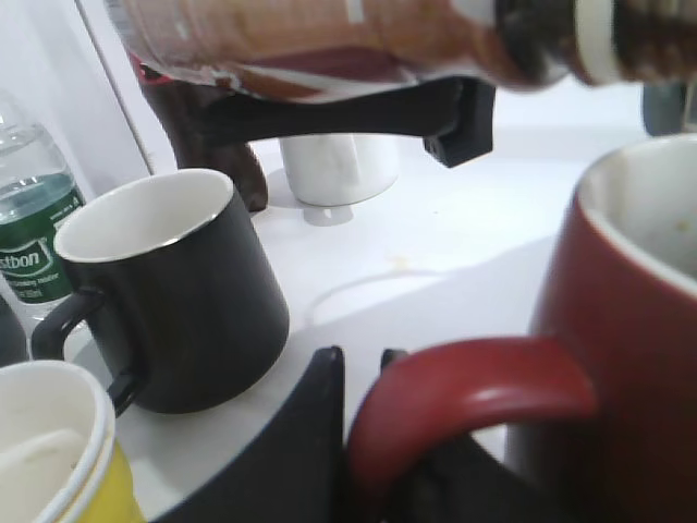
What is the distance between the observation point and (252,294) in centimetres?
24.5

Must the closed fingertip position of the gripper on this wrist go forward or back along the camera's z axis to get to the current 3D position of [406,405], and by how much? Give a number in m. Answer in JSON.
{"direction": "back", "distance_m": 0.050}

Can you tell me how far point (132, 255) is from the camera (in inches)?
8.28

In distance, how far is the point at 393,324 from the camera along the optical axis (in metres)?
0.273

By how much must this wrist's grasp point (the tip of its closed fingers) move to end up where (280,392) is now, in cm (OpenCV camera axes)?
(-3.4, 3.4, 12.8)

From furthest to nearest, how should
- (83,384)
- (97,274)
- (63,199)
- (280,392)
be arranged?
(63,199)
(280,392)
(97,274)
(83,384)

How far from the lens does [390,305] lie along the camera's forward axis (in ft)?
0.936

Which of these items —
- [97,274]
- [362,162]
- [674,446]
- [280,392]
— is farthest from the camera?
[362,162]

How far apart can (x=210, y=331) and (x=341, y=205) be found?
0.178 meters

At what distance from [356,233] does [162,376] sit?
0.520ft

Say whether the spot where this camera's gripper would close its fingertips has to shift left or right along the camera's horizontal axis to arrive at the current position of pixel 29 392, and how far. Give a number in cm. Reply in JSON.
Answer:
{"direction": "left", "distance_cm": 10.1}

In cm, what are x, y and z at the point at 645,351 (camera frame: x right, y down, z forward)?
(3.4, 1.2, 6.2)

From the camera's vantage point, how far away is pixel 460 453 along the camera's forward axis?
0.075 meters

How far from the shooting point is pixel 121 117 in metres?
0.448

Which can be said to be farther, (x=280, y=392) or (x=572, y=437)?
(x=280, y=392)

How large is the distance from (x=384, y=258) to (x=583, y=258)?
0.251 meters

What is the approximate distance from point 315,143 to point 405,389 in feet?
0.981

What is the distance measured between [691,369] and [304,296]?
25.7cm

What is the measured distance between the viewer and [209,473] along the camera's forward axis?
0.220 metres

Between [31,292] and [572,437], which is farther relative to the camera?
[31,292]

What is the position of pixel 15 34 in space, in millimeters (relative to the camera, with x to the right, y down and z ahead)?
(-229, -143, 371)

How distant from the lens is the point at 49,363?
16.3cm

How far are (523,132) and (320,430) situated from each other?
39.3cm

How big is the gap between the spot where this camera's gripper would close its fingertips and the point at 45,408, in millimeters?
109

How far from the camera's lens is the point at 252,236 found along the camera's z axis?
0.250m

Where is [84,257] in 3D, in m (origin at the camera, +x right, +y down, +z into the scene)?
(-0.112, 0.006, 0.229)

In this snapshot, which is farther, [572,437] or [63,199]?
[63,199]
